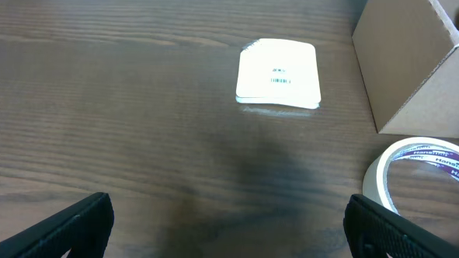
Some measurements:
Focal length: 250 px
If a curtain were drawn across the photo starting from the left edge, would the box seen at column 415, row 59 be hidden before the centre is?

no

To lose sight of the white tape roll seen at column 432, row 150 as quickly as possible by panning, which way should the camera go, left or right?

left

